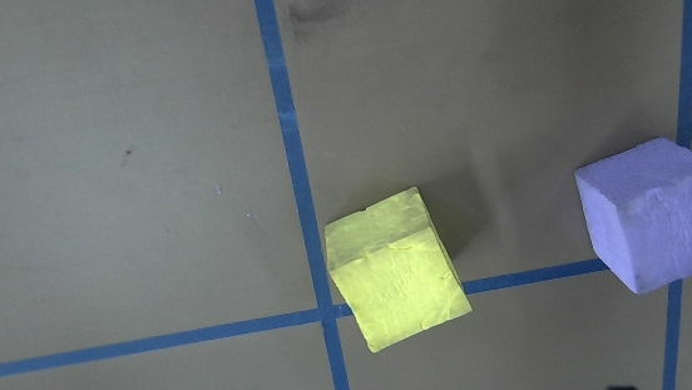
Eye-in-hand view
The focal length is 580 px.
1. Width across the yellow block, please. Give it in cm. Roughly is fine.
6 centimeters.
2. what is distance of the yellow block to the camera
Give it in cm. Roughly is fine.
31 centimeters.
